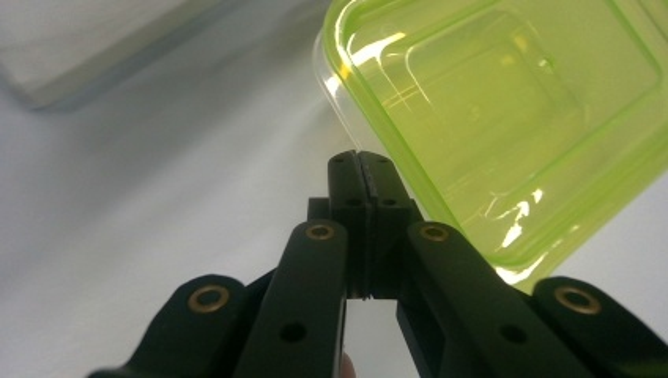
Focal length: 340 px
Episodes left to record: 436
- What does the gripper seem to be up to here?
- It seems to be working at the edge of a lidded plastic container.
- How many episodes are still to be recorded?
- 436 episodes
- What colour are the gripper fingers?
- Black
- Which of the translucent lime-green plastic container at (506, 118) and the point at (158, 81) is the camera farther from?
- the translucent lime-green plastic container at (506, 118)
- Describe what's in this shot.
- A black two-fingered gripper with its jaws closed is next to a clear plastic container with a translucent lime-green lid on a white surface, with part of a pale object at the top left.
